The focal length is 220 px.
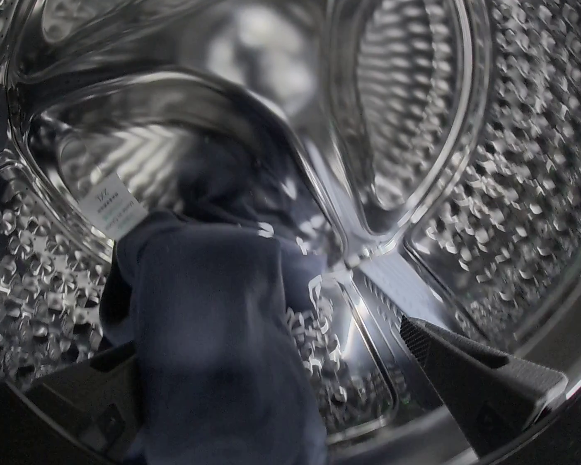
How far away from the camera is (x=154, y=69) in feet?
0.383

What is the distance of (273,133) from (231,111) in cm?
3.8

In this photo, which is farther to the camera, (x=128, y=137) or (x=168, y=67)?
(x=128, y=137)

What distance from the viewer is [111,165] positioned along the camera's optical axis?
0.156m

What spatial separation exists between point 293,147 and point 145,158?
0.431 feet

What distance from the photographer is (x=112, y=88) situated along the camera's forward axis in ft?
0.388

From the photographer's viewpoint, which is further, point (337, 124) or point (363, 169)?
point (363, 169)

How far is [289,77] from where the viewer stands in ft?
0.438

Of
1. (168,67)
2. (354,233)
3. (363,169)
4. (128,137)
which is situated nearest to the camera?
(168,67)

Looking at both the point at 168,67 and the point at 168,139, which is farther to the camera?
the point at 168,139

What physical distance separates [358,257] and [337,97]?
0.180 m

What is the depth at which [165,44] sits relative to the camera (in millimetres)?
106

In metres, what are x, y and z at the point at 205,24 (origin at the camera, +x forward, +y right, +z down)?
(0.101, -0.060, -0.141)

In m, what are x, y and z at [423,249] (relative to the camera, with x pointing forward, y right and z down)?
(0.231, 0.157, 0.022)

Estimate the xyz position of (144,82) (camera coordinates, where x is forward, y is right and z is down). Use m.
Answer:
(0.122, -0.113, -0.112)

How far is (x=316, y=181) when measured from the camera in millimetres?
193

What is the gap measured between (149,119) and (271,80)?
10.5 centimetres

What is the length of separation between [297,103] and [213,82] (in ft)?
0.216

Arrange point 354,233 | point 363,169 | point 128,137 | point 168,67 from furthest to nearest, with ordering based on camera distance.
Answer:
1. point 354,233
2. point 363,169
3. point 128,137
4. point 168,67

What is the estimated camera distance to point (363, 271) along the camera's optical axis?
23.5 centimetres

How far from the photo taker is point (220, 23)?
10.3 centimetres

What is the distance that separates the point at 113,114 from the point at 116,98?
0.048 feet

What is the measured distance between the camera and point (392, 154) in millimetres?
210
